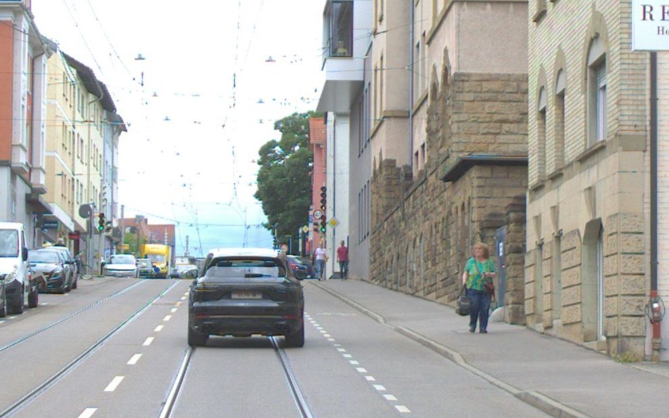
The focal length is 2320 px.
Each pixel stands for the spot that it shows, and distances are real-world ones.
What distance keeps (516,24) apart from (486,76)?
5.14 feet

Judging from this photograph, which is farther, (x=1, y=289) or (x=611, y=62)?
(x=1, y=289)

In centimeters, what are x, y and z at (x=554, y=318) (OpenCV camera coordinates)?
(418, 206, 4427)

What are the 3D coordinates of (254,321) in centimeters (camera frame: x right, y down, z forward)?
(-133, 186, 3852)

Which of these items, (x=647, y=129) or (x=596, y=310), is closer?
(x=647, y=129)

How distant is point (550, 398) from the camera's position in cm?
2670

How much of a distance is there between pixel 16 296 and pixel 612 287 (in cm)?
1754

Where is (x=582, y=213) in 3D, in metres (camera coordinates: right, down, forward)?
(4.36, 0.08, 40.93)

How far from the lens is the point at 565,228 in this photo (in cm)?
4331

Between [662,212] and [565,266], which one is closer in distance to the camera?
[662,212]

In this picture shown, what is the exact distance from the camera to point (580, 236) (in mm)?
41926

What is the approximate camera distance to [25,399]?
84.0ft

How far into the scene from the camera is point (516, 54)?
60.8m

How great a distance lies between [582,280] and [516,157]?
14905 mm

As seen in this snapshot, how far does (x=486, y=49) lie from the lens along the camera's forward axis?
60.8m

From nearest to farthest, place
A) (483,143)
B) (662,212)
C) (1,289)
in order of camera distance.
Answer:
(662,212), (1,289), (483,143)

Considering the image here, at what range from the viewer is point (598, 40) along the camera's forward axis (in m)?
39.4

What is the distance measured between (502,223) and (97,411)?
3021 centimetres

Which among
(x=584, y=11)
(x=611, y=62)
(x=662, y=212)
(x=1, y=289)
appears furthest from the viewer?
(x=1, y=289)

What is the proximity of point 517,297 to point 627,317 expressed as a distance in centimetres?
1429

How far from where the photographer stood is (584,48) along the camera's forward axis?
4105 centimetres

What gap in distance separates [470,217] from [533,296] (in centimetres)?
1382

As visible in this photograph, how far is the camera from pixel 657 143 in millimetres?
34943
